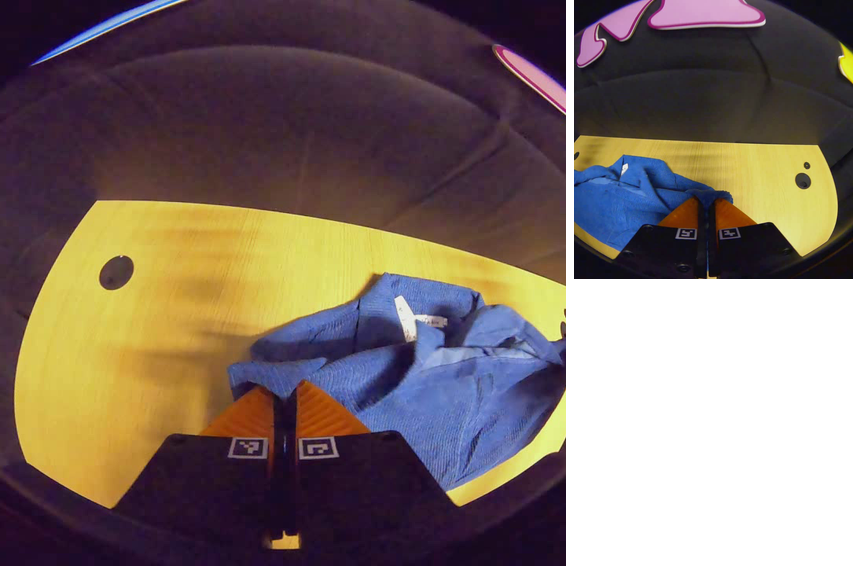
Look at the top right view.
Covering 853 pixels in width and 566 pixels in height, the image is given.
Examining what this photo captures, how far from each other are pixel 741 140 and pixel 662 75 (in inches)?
10.24

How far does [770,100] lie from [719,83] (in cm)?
10.1

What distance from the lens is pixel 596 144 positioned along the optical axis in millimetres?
338

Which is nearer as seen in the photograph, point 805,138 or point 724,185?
point 724,185

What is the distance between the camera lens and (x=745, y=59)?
5.48 inches

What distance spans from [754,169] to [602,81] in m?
0.417

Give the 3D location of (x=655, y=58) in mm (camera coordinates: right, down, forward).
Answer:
(-82, -142, 135)

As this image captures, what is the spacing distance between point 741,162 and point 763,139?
98 mm

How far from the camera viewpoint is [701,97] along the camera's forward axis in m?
0.209

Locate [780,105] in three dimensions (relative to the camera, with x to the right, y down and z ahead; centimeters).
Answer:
(13.4, -7.6, 21.1)

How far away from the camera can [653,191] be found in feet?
0.586

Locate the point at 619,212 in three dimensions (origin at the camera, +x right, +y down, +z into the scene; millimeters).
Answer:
(-159, 147, 131)

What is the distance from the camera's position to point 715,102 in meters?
0.221

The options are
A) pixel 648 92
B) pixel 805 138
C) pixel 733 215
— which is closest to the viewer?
pixel 733 215

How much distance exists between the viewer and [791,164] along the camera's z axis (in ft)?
0.949

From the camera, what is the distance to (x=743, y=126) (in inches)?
11.02

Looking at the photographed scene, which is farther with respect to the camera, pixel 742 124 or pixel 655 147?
pixel 655 147

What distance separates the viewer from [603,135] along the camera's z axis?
1.144 feet

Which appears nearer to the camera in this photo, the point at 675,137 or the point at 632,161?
the point at 632,161

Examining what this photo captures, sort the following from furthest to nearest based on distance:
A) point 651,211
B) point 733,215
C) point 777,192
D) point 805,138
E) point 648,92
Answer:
point 805,138 > point 777,192 > point 648,92 > point 651,211 > point 733,215

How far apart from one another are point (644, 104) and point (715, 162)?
22.5 cm

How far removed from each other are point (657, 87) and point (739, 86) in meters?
0.142

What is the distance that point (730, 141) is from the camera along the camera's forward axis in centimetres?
34.3
